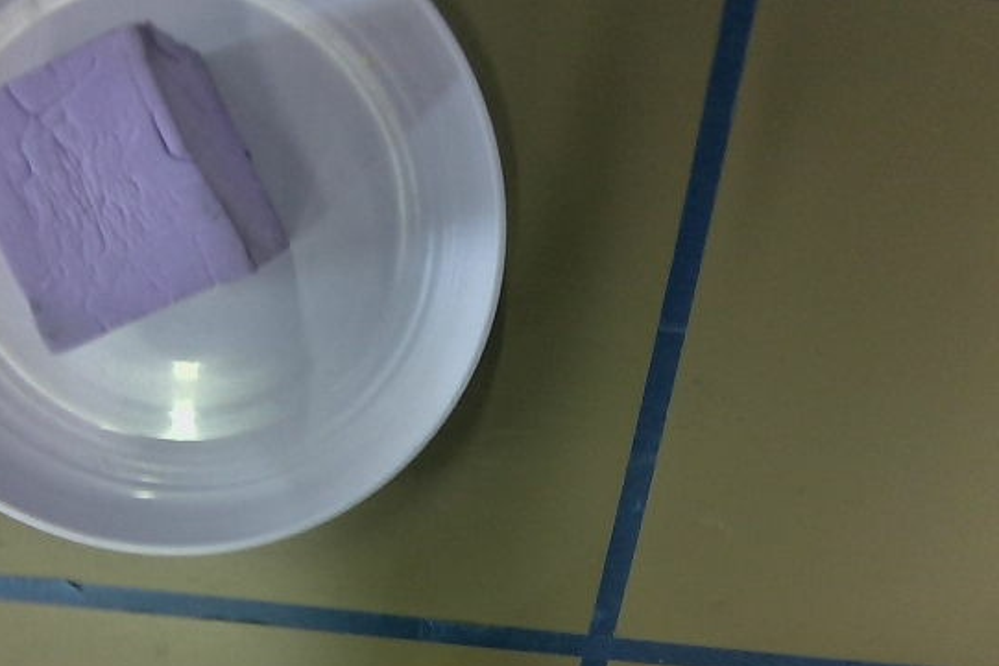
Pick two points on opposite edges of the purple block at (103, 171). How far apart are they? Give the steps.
True size ≈ 6.1 cm
Endpoints: (50, 59), (167, 305)
Apparent size = √((167 − 50)² + (305 − 59)²) = 272 px
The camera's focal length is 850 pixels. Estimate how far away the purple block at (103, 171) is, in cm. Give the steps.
Distance = focal length × true size ÷ apparent size = 850 × 6.1 ÷ 272 = 19.1 cm
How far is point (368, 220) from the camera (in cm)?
26.4
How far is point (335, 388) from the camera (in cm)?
27.7
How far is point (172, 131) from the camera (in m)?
0.198
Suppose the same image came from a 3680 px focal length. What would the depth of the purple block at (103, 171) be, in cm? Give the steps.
Distance = focal length × true size ÷ apparent size = 3680 × 6.1 ÷ 272 = 82.5 cm
